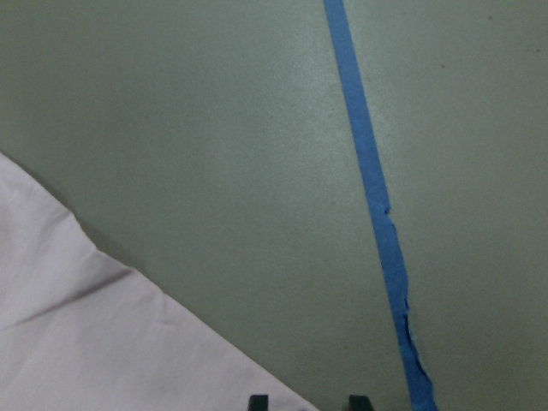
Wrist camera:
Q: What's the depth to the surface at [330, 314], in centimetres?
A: about 17 centimetres
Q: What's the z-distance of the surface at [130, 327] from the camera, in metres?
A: about 0.18 metres
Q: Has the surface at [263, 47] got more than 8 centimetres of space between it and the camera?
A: yes
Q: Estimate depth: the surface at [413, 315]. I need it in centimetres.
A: about 17 centimetres
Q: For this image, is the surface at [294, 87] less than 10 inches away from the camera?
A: yes
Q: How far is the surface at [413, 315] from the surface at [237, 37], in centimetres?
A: about 16 centimetres
